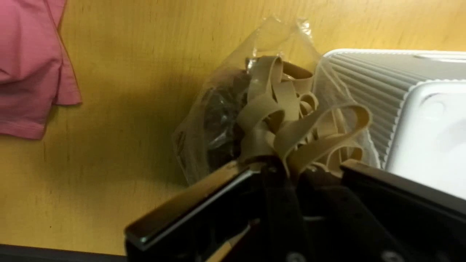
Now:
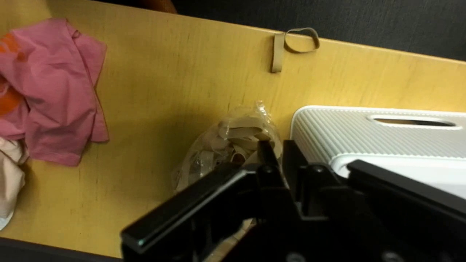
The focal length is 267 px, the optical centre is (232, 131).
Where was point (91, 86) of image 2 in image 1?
[53, 26]
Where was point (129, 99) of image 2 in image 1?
[106, 47]
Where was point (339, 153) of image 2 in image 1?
[419, 82]
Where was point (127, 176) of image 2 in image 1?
[108, 150]
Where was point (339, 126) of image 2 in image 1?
[391, 62]
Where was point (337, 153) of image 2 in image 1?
[414, 82]
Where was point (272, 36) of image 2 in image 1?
out of view
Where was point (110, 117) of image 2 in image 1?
[82, 71]
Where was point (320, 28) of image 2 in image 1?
out of view
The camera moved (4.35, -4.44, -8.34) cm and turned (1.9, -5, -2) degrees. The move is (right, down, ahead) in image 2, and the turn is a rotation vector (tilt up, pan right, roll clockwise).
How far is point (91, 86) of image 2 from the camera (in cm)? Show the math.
Match in image 1: (53, 26)
Lens distortion: small
Corrected for the turn = (53, 26) rotated by (-1.9, 5, 2) degrees = (90, 36)
Parallax in y = 36 - 86 = -50 px
Pixels from centre = 36 - 131 = -95 px
Depth = (focal length * move down - pixels from centre * move ahead) / parallax = (267 * (-4.44) - (-95) * (-8.34)) / (-50) = (-1185.48 - 792.3) / (-50) = -1977.78 / (-50) = 39.6 cm
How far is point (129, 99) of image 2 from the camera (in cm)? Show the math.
Match in image 1: (106, 47)
Lens distortion: small
Corrected for the turn = (106, 47) rotated by (-1.9, 5, 2) degrees = (137, 56)
Parallax in y = 56 - 99 = -43 px
Pixels from centre = 56 - 131 = -75 px
Depth = (focal length * move down - pixels from centre * move ahead) / parallax = (267 * (-4.44) - (-75) * (-8.34)) / (-43) = (-1185.48 - 625.5) / (-43) = -1810.98 / (-43) = 42.1 cm
